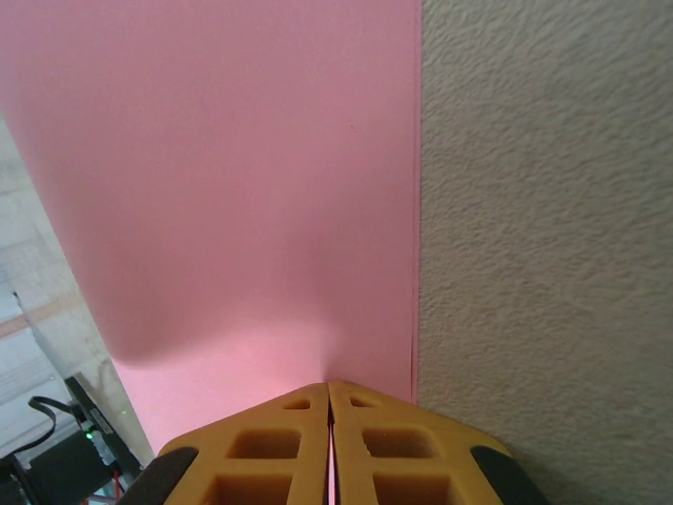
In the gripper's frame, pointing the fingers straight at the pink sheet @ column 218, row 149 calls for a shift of 24 millimetres to the left and 53 millimetres up.
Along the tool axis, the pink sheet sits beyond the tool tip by 15 millimetres.
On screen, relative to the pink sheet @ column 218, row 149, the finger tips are lower.
